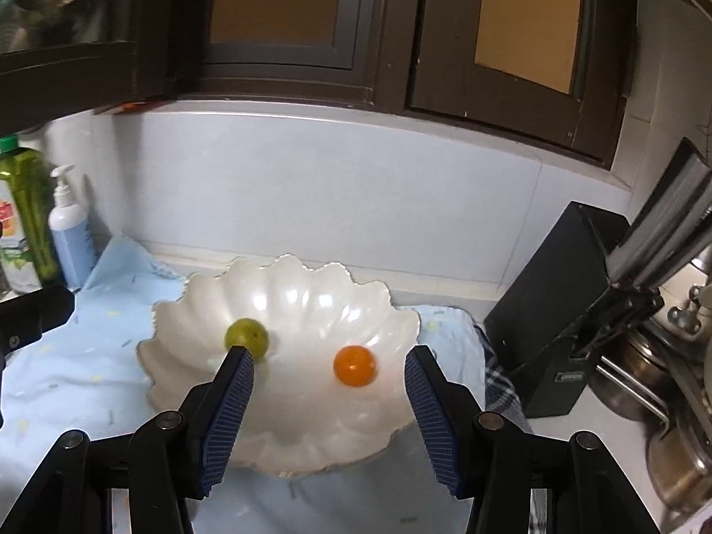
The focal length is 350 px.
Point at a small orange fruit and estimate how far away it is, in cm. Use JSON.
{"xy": [354, 363], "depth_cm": 34.1}
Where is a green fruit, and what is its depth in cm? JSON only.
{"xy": [246, 332], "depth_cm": 34.5}
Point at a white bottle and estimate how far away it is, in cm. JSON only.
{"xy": [70, 227], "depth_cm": 37.8}
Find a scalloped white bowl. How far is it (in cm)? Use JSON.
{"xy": [306, 422], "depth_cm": 30.8}
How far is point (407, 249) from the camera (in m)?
0.444
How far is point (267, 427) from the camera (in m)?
0.297
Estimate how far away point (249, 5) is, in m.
0.422
